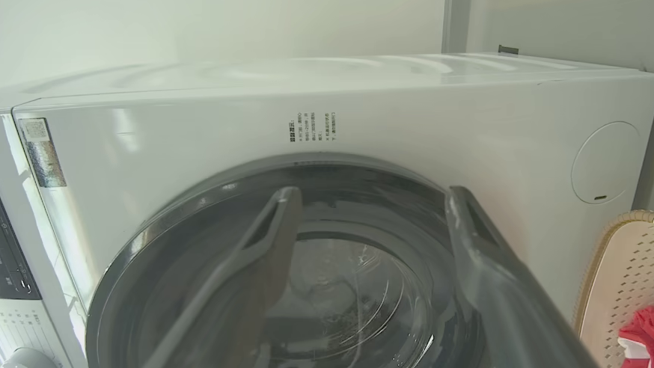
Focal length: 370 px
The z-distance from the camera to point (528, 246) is 17.4in.
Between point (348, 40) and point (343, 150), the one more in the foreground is point (343, 150).
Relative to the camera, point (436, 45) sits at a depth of 37.6in.
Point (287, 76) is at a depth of 17.7in.
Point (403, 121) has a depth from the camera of 14.9in.
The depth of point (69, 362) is 19.9in.
